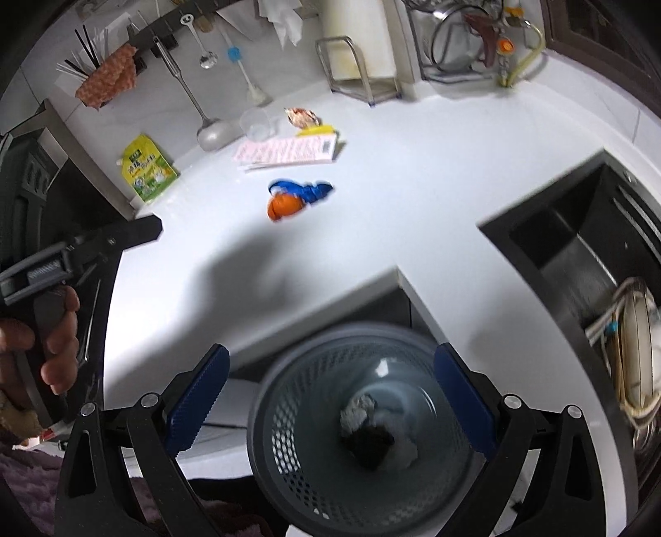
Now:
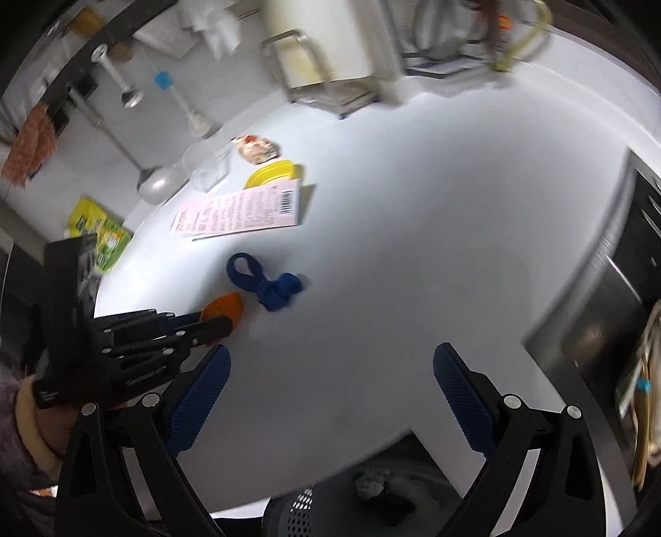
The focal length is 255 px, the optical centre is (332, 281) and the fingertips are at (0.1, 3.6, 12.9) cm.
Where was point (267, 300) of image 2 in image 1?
[306, 196]
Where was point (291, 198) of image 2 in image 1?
[329, 145]
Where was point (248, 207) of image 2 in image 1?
[298, 148]
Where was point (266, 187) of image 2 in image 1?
[312, 137]
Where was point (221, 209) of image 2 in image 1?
[275, 148]
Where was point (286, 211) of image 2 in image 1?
[326, 152]
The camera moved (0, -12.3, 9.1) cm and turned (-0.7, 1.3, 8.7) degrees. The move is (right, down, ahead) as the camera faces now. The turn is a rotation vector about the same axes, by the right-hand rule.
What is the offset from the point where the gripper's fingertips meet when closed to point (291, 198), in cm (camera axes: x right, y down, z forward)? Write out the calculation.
Match in image 1: (329, 145)
Lens distortion: too large to triangulate
Depth by eye ~ 25.6 cm
Right of the camera ~ -4.3 cm
Down from the camera ~ -8.7 cm
Offset = (right, down, depth) - fingertips = (-4.3, -8.7, 25.6) - (0.1, 3.6, 12.9) = (-4.4, -12.3, 12.7) cm
Between the fingers? no
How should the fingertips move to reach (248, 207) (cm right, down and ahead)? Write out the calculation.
Match in image 1: (298, 148)
Lens distortion: too large to triangulate
Depth by eye ~ 27.2 cm
Right of the camera ~ -9.5 cm
Down from the camera ~ -8.4 cm
Offset = (right, down, depth) - fingertips = (-9.5, -8.4, 27.2) - (0.1, 3.6, 12.9) = (-9.6, -12.0, 14.3) cm
Between the fingers? no
